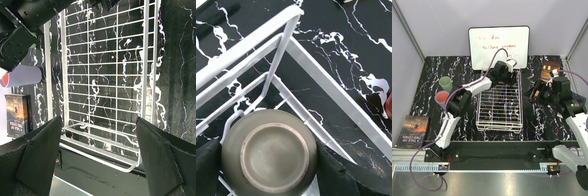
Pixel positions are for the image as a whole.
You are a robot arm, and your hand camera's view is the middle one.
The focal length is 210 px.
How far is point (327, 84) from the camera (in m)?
0.124
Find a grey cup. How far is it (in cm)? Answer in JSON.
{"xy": [272, 157], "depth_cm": 11.6}
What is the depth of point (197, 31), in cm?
22.6
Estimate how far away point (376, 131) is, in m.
0.121
